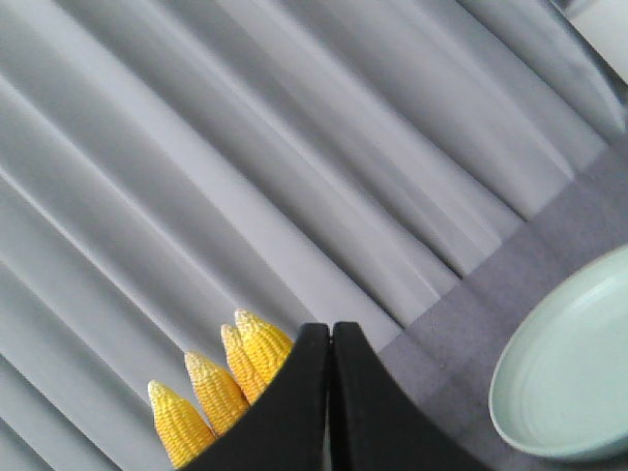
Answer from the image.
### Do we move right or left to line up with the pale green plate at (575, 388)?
I'd say right.

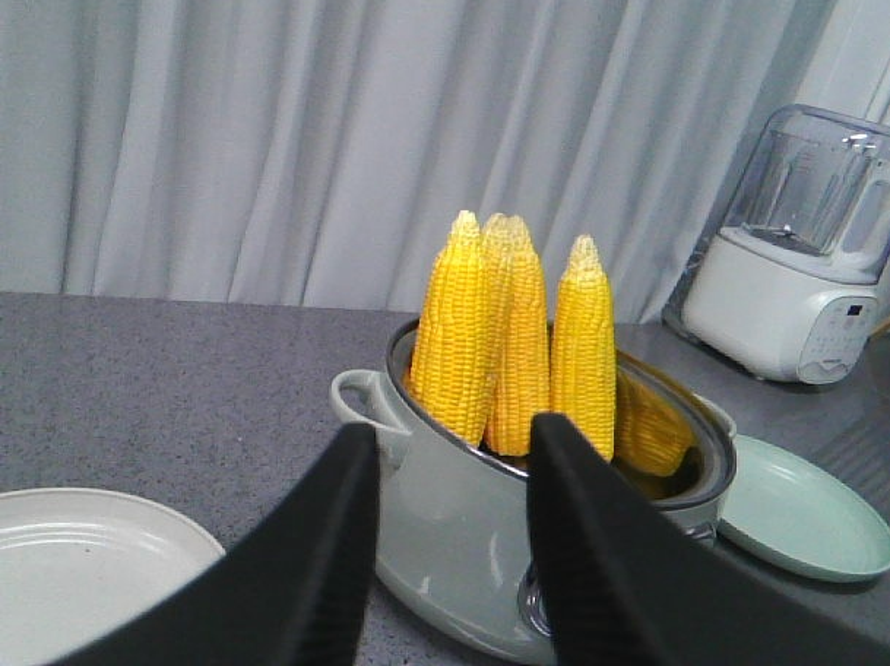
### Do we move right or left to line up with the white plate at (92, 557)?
I'd say left.

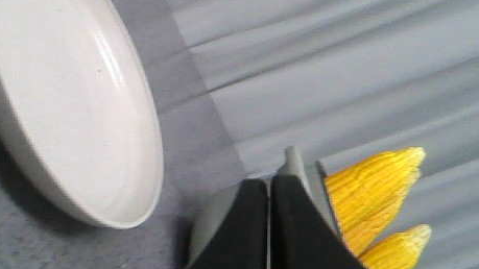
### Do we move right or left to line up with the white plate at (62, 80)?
I'd say left.

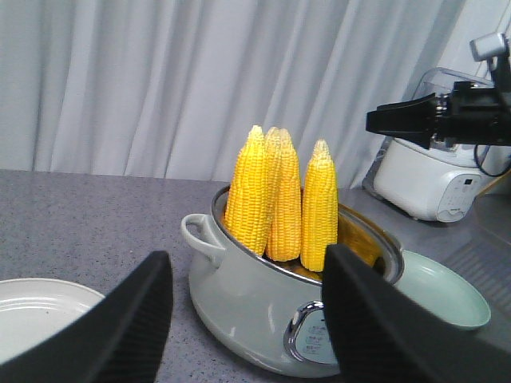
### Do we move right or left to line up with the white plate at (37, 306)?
I'd say left.

